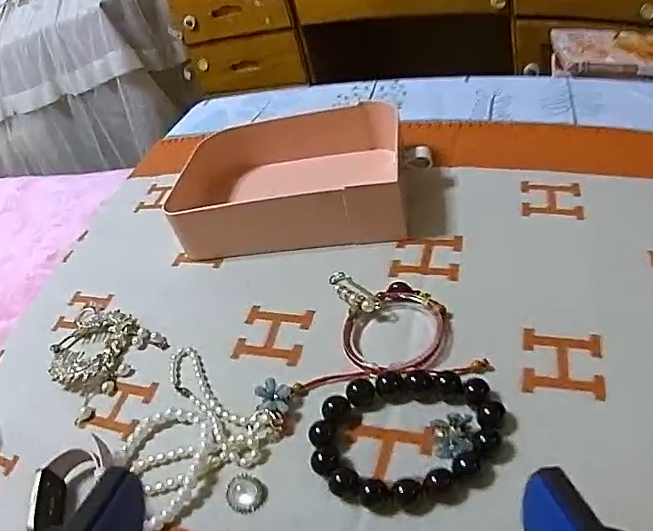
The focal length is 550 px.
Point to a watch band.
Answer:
(56, 494)

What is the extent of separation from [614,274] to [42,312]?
438 millimetres

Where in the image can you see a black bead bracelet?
(407, 441)

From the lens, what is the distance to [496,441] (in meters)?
0.24

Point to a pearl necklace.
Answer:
(198, 432)

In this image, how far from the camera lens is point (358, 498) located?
23.4 centimetres

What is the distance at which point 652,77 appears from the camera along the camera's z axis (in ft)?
2.48

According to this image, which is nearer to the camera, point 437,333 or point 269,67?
point 437,333

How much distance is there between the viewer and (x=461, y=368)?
28.2 centimetres

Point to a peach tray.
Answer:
(287, 183)

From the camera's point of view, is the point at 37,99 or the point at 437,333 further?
the point at 37,99

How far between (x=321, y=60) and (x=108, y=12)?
0.59 metres

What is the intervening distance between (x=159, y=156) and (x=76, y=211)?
12.71 inches

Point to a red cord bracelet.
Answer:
[393,330]

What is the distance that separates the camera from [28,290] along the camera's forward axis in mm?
690

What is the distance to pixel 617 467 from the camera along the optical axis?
21.8cm

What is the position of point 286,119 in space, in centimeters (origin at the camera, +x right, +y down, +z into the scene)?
(-3.5, -12.8, 46.4)

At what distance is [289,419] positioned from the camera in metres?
0.29

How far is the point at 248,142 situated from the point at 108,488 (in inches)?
16.38

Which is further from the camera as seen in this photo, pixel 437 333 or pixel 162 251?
pixel 162 251

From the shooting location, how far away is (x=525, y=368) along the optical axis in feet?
0.90

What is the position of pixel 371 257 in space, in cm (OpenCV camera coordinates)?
(3.0, -0.6, 36.9)
